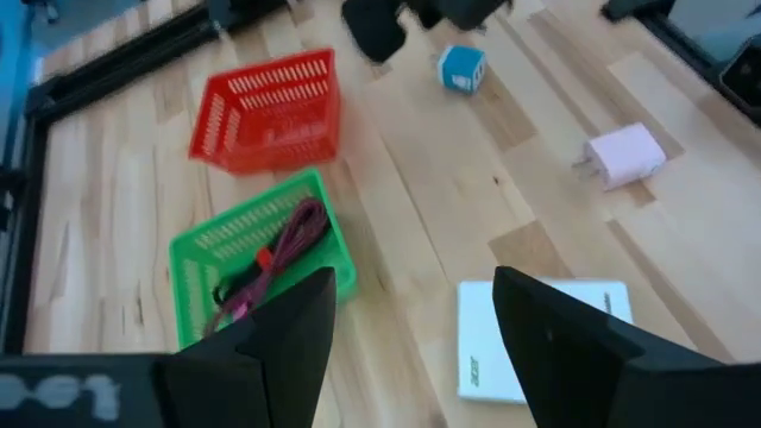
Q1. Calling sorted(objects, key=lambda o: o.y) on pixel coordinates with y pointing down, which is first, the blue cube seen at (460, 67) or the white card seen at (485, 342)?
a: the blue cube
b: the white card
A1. a

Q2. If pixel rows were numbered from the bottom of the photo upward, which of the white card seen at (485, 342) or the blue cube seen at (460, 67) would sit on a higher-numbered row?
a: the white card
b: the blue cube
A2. b

